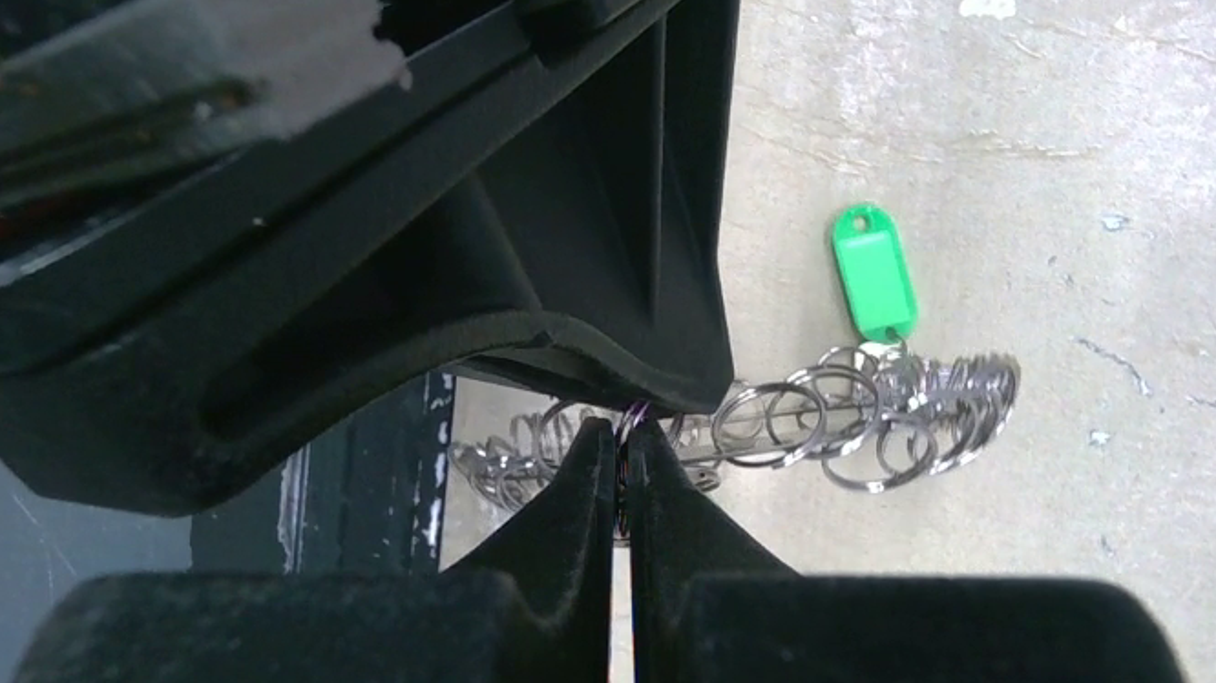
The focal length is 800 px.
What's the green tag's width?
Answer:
0.9 in
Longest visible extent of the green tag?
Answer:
2.0 in
